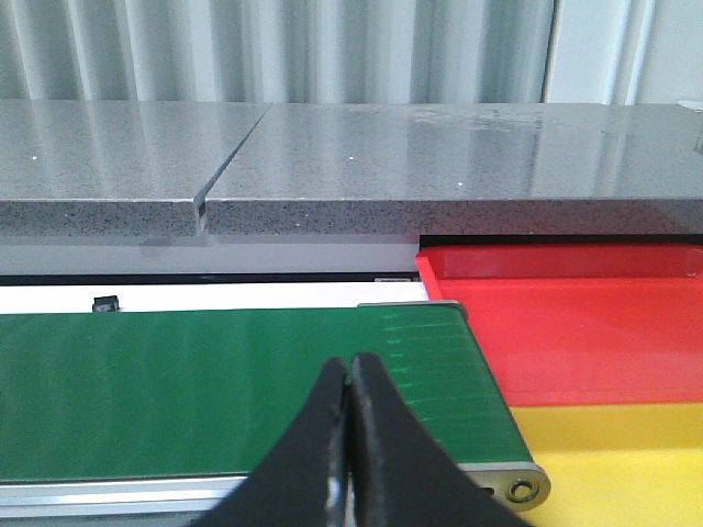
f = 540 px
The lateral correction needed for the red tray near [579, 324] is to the right.
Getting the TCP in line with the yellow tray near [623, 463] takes 0.17 metres right and 0.17 metres down.
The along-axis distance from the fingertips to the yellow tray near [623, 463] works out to 0.18 metres.
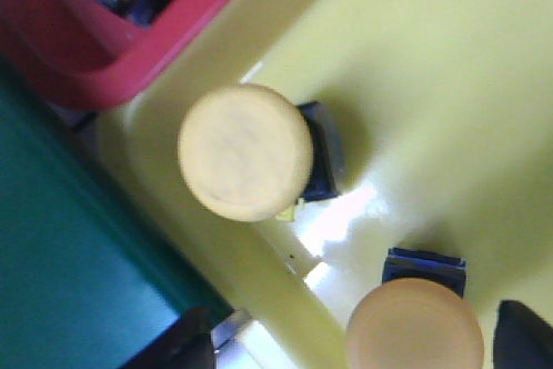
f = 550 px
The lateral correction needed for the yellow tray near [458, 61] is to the right.
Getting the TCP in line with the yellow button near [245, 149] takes 0.03 metres left and 0.03 metres up.
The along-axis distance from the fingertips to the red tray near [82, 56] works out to 0.13 metres.
